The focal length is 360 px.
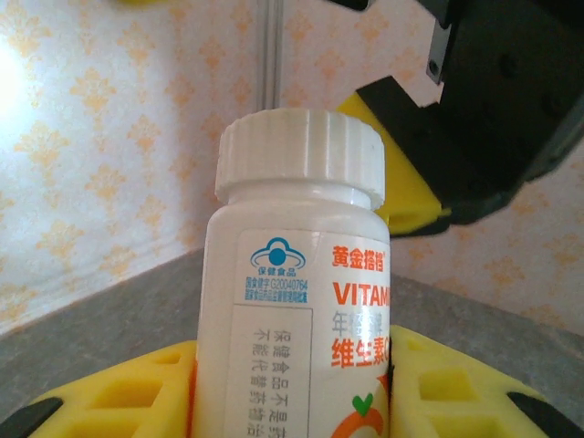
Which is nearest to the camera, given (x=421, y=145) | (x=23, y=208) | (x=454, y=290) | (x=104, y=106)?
(x=421, y=145)

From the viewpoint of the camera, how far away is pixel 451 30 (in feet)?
0.38

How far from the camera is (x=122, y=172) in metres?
0.53

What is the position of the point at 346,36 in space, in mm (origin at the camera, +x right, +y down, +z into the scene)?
(102, -319, 622)

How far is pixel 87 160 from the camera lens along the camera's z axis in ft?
1.57

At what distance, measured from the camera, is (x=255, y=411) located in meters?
0.06

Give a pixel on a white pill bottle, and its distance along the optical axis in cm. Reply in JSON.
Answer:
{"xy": [301, 301], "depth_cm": 6.5}

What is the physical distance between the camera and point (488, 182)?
0.12 meters

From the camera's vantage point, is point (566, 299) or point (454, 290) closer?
point (566, 299)

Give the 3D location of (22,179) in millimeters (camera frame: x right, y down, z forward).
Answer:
(-314, -48, 421)

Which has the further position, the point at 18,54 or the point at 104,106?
the point at 104,106

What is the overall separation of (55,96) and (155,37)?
0.17 metres

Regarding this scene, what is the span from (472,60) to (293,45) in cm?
64.3

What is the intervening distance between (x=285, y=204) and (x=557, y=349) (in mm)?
560

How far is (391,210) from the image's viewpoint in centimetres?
11.5

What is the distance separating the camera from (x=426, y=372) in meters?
0.07

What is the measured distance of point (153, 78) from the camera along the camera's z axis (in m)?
0.53

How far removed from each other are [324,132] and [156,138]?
21.33 inches
